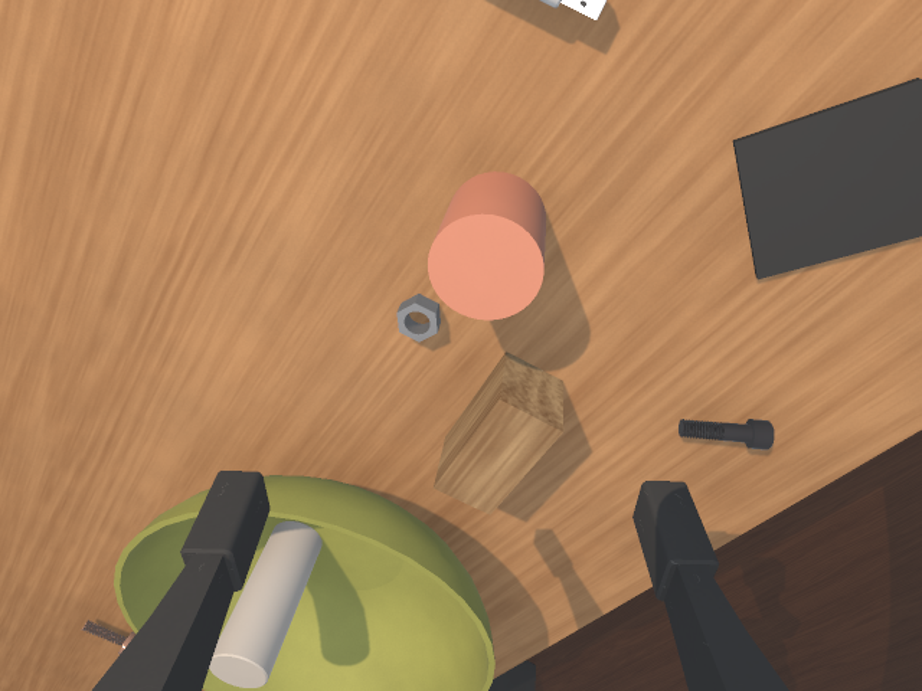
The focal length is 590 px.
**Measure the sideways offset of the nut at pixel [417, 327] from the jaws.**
left 1.8cm

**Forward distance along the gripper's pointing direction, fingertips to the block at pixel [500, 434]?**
9.3cm

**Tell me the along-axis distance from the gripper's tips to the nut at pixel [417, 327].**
12.8cm

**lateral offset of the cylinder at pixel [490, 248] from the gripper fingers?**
right 1.0cm

